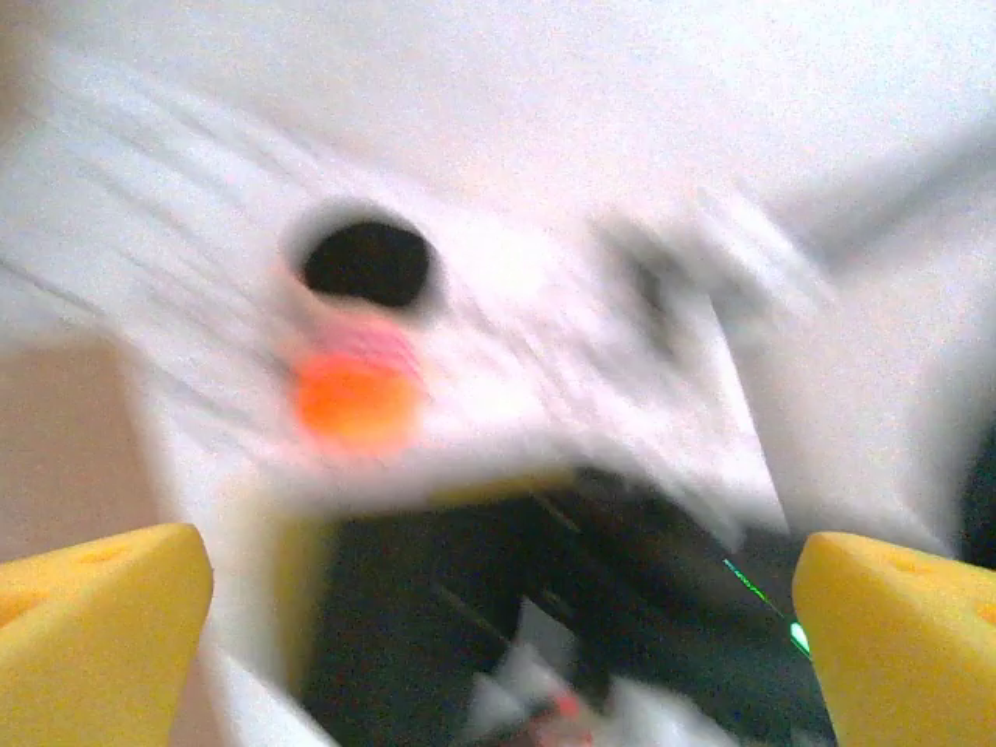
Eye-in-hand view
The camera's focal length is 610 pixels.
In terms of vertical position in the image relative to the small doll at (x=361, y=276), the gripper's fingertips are further down.
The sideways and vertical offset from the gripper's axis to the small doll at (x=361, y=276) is 10.0 cm left and 7.9 cm down.
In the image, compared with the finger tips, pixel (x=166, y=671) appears lower.
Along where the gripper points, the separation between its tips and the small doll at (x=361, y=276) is 33.2 cm.
